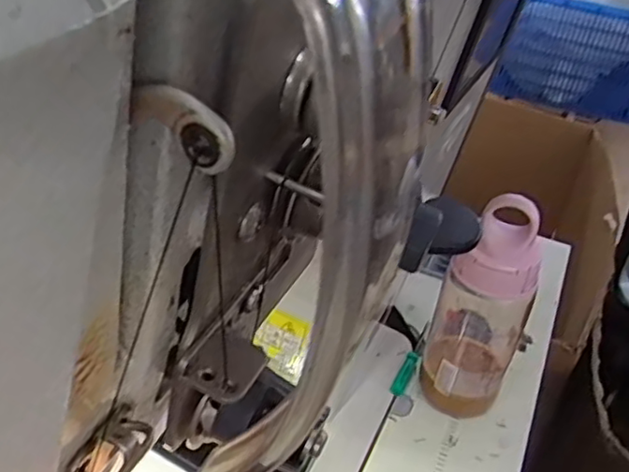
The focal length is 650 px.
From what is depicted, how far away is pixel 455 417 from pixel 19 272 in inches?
19.62

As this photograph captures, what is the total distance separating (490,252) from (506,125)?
2.862ft

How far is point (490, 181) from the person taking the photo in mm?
1404

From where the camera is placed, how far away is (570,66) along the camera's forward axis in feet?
7.908

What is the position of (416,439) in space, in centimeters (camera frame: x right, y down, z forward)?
(8.2, 16.5, 52.5)

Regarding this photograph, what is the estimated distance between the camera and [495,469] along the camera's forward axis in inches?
19.89

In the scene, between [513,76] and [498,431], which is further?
[513,76]

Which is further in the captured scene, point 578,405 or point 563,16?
point 563,16

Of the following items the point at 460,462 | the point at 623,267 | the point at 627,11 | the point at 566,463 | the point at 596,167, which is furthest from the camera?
the point at 627,11

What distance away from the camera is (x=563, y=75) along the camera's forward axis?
2424mm

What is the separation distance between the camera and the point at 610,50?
2.343 metres

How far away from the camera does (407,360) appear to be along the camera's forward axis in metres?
0.583

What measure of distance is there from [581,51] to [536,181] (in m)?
1.227

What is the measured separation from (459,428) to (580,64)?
87.63 inches

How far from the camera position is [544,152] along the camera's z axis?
135.3 cm

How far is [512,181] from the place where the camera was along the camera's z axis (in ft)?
4.640

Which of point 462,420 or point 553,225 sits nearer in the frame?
point 462,420

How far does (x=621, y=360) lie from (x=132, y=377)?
3.143 ft

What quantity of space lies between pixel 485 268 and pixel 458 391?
0.122 meters

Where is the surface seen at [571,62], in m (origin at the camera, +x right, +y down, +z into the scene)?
(0.956, -0.646, 2.406)

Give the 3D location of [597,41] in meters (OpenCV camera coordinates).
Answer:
(1.037, -0.711, 2.368)

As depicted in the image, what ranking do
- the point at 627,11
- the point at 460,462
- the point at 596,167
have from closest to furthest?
the point at 460,462
the point at 596,167
the point at 627,11

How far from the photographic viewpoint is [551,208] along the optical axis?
4.936ft
